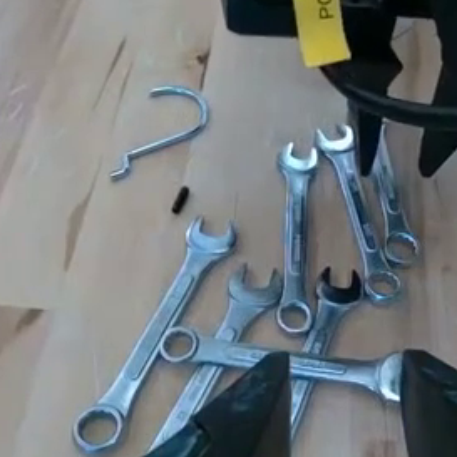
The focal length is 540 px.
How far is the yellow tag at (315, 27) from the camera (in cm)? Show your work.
Actual size ≈ 1.5 cm
Edge pixels: (298, 31), (342, 23)
Size in the image = √((342 − 298)² + (31 − 23)²) = 45 px
Distance from the camera = focal length × actual size / size in the image = 540 × 1.5 / 45 = 18.0 cm
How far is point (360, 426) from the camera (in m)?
0.222
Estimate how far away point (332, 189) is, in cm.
28.4
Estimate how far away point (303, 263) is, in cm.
25.8
